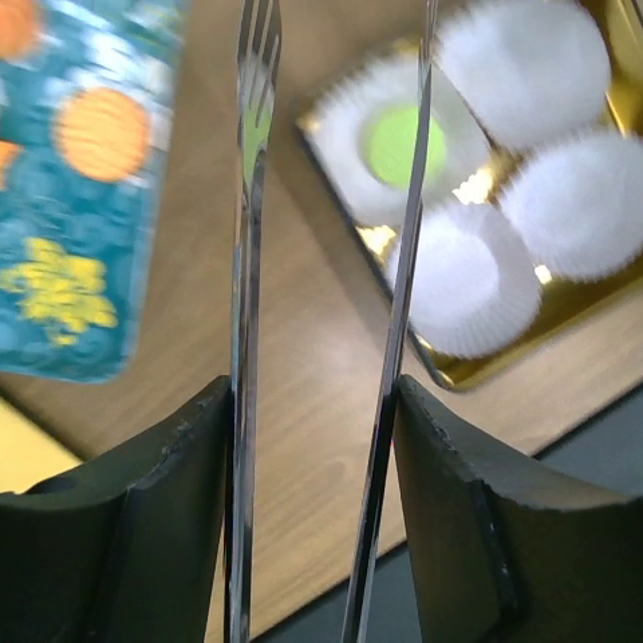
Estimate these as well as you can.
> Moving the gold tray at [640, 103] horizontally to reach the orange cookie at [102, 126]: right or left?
left
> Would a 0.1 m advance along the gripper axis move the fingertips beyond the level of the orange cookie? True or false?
false
